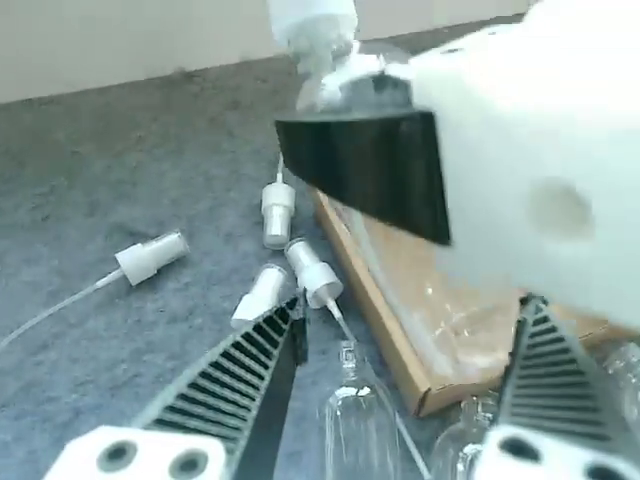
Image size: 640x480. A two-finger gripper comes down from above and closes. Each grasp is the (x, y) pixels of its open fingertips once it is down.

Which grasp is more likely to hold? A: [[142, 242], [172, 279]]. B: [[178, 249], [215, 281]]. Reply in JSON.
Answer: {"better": "A", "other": "finger_hits_object"}

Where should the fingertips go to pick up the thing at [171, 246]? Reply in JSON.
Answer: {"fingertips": [[128, 240], [171, 294]]}

